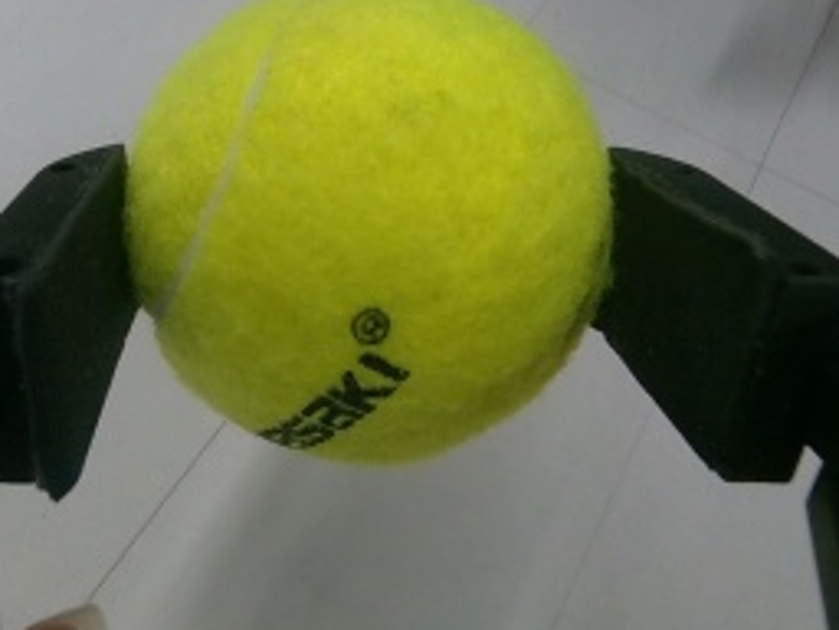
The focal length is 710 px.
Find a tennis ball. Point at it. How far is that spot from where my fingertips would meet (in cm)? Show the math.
Where the fingertips would meet: at (348, 228), depth ≈ 10.8 cm
Tennis ball: at (368, 208), depth ≈ 8.1 cm
Ahead = object depth − fingertip depth = 8.1 − 10.8 = -2.7 cm
Right of the fingertips ≈ 0.1 cm
Down from the fingertips ≈ -0.1 cm
Total distance = √(ahead² + right² + down²) = √((-2.7)² + 0.1² + (-0.1)²) = 2.7 cm
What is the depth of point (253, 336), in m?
0.089
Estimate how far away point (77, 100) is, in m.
0.232
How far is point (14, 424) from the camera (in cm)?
7.8
